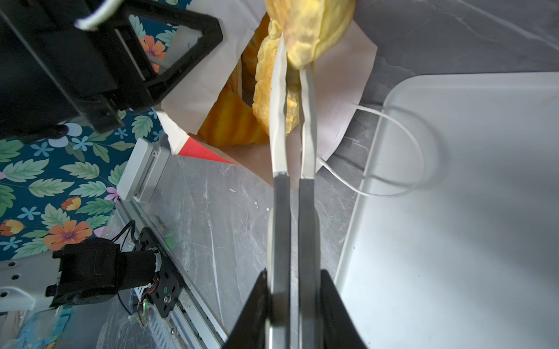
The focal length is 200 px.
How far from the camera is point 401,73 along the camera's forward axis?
0.256m

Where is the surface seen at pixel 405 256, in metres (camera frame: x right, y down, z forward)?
(0.118, 0.086, 0.205)

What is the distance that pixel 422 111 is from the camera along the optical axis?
0.229 meters

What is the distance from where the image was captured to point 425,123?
225 millimetres

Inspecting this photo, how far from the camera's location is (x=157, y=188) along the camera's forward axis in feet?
1.642

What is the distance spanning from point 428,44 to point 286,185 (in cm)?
28.4

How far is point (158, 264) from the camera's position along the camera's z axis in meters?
0.399

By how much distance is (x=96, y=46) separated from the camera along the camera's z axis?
0.338 ft

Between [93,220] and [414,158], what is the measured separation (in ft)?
2.701

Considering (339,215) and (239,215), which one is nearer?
(339,215)

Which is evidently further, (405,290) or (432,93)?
(432,93)

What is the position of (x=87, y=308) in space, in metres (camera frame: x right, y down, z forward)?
(-0.548, 0.348, 0.523)

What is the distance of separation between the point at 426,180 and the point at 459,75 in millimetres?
114

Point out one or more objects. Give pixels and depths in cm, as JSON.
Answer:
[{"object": "flat white tray", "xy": [453, 211], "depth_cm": 19.4}]

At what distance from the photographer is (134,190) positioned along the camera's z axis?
0.473 m

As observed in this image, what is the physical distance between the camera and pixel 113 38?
11.4cm

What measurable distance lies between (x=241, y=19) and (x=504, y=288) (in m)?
0.310

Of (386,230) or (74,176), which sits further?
(74,176)
